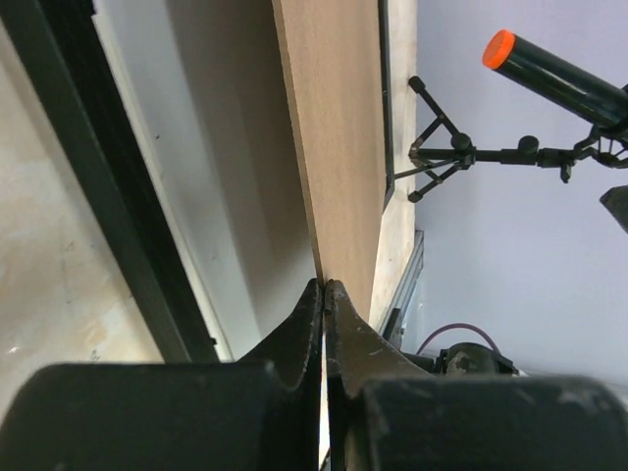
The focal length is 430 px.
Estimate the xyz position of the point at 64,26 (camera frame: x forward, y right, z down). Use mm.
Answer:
(117, -68, -57)

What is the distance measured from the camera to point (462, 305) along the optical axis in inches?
32.46

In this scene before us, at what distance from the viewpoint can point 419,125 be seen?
0.651 m

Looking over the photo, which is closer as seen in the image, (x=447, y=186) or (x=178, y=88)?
(x=178, y=88)

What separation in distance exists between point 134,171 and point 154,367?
0.404ft

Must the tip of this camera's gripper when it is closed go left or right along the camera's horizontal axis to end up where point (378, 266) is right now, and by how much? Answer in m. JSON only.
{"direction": "right", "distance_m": 0.072}

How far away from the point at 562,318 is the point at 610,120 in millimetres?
486

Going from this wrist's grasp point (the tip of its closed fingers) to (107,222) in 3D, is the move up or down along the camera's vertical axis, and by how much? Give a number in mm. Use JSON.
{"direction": "up", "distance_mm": 24}

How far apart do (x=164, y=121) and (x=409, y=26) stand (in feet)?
1.522

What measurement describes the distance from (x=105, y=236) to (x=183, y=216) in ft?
0.126

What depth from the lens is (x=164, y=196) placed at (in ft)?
0.547

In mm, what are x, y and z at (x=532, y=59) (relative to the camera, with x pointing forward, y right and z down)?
(363, 191, -154)

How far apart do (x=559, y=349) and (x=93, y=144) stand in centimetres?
88.5

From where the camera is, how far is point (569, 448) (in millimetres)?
29

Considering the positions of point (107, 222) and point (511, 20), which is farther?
point (511, 20)

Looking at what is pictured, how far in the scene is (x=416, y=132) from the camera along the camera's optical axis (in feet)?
2.127

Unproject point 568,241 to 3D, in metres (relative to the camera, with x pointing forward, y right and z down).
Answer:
(0.689, 0.424, 0.011)

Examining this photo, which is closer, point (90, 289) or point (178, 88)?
point (90, 289)

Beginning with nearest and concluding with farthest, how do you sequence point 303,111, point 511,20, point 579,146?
point 303,111, point 579,146, point 511,20

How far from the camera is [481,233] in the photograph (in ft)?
2.430

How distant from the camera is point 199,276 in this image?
192mm

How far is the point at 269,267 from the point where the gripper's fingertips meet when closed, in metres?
0.106

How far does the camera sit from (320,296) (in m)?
0.128

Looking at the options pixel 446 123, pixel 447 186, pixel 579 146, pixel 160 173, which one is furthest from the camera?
pixel 447 186

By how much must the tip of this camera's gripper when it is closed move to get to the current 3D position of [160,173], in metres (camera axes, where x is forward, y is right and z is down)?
(0.015, -0.063, -0.043)

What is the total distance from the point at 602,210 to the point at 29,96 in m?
0.751

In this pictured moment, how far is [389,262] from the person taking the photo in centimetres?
55.3
